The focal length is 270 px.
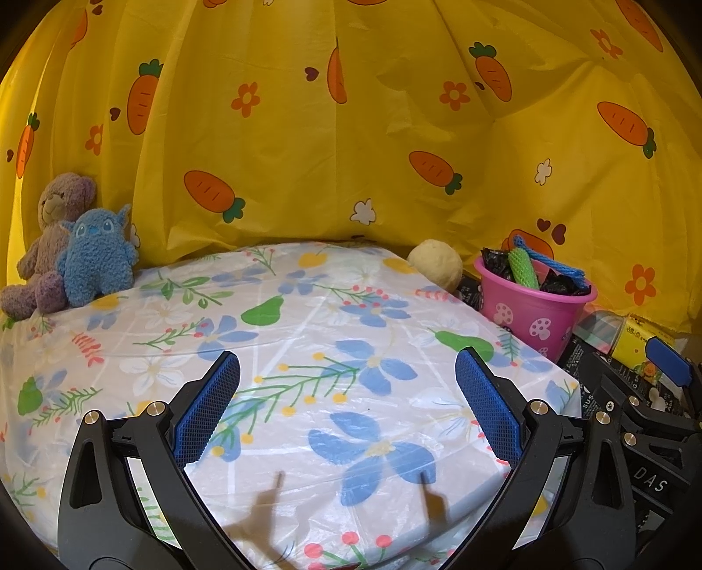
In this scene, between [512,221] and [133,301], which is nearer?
[133,301]

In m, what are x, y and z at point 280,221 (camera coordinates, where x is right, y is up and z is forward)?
(-0.150, 0.129, 0.576)

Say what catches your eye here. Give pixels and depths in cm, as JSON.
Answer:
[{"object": "yellow carrot curtain", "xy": [351, 132], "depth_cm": 48.7}, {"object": "cream ball", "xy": [434, 267], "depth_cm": 58.0}]

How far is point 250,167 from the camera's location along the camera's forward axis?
1.698 ft

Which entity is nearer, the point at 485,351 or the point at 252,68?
the point at 485,351

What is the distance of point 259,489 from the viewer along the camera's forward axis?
14.5 cm

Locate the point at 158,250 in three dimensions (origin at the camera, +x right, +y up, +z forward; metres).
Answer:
(-0.395, 0.061, 0.456)

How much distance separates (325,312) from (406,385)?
173 millimetres

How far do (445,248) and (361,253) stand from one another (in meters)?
0.20

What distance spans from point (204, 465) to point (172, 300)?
1.070ft

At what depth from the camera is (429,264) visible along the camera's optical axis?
58.6 cm

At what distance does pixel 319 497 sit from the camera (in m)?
0.14

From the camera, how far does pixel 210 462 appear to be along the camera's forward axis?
157 millimetres

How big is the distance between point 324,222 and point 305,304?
0.24m

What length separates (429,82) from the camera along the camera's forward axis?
50.9 cm

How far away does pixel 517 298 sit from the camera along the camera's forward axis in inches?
12.72

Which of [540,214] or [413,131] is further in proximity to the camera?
[413,131]

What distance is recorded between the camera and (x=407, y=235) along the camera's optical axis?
67.0 cm
